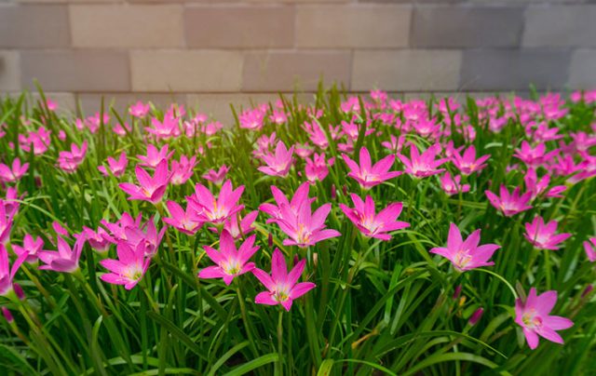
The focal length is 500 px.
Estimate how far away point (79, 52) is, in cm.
121.2
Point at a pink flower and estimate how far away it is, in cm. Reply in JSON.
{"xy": [373, 219], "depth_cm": 49.5}
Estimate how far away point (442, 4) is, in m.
1.24
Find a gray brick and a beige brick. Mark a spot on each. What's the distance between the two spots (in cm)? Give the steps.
Gray brick: pixel (466, 26), depth ≈ 126.5 cm
Beige brick: pixel (353, 26), depth ≈ 123.0 cm
Difference in the image plane ≈ 29.2 cm
Depth difference = 126.5 - 123.0 = 3.5 cm
Total distance = √(difference in the image plane² + depth difference²) = √(29.2² + 3.5²) = 29.4 cm
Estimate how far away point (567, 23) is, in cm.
129.3
